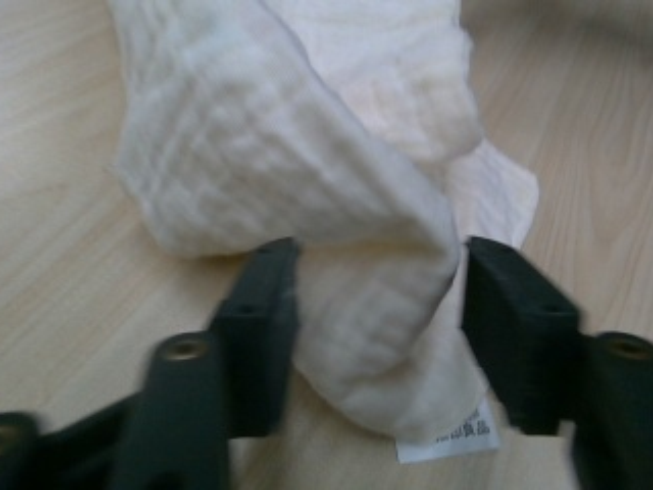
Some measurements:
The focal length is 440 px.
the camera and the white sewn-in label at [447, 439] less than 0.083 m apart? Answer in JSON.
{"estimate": false}
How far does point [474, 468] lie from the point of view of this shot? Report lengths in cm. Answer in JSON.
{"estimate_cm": 11.6}
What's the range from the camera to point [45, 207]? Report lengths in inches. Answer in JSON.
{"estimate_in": 5.5}
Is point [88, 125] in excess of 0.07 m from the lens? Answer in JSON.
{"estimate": true}
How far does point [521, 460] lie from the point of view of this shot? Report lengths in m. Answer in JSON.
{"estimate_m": 0.119}
